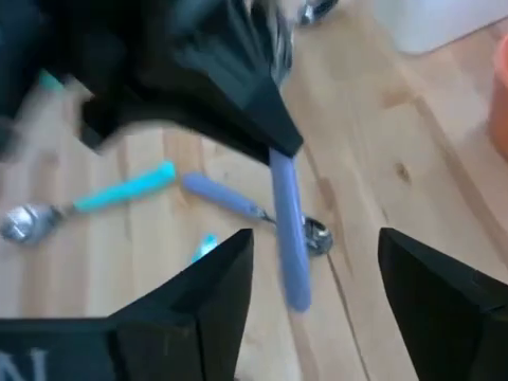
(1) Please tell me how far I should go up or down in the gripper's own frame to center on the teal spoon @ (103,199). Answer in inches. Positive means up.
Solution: -3.0
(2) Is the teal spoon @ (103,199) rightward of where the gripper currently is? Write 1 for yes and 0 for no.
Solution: 0
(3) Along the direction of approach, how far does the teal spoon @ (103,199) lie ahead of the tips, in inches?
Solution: 8.7
